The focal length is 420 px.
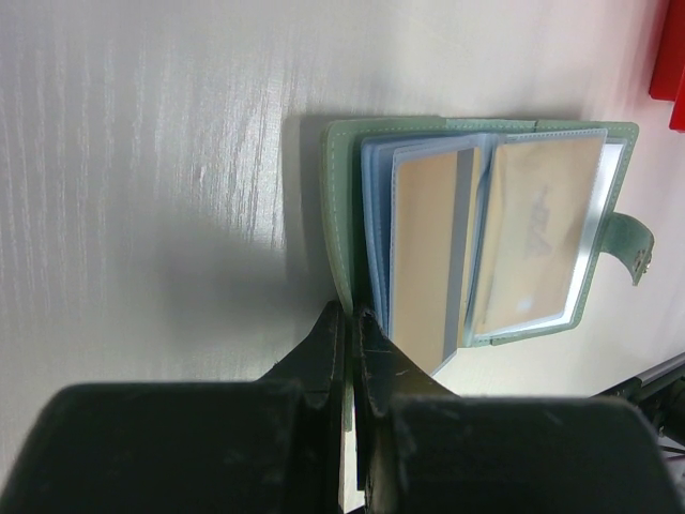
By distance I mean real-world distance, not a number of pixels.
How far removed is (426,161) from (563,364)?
22.5cm

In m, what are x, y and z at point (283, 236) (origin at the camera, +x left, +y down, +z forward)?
(0.020, -0.007, 0.128)

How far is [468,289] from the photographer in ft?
0.550

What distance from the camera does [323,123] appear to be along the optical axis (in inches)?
4.82

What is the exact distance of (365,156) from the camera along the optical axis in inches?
4.52

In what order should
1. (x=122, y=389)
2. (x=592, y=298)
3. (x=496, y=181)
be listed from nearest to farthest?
(x=122, y=389) → (x=496, y=181) → (x=592, y=298)

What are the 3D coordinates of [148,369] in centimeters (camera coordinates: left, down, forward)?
(5.7, 3.2, 11.9)

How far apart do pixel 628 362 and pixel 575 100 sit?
28.0cm

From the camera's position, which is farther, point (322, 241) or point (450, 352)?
point (450, 352)

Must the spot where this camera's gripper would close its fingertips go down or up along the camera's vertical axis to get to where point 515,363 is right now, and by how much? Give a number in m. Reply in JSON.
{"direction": "down", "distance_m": 0.042}

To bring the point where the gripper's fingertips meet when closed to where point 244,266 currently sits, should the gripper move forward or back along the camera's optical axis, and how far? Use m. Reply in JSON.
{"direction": "back", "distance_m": 0.025}

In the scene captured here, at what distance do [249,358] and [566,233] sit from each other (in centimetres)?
14.4

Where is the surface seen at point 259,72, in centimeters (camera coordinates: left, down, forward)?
(2.3, -4.8, 10.8)

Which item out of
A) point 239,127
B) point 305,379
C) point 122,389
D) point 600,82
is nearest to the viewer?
point 122,389

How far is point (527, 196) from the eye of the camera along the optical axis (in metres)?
0.164

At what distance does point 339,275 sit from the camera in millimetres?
130

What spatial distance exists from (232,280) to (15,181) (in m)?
0.056

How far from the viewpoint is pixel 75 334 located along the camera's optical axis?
0.343ft

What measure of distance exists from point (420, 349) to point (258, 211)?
79 mm

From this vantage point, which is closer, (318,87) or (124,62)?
(124,62)

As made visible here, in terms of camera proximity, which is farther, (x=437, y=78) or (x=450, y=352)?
(x=450, y=352)

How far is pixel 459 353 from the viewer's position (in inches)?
8.11

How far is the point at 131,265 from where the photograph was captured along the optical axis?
0.106 metres

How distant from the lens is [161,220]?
10.7cm

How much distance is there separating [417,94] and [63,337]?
0.124m

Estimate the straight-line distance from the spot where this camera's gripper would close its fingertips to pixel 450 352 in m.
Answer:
0.051

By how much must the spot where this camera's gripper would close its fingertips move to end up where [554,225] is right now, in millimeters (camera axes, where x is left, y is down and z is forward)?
(-88, -33, 29)
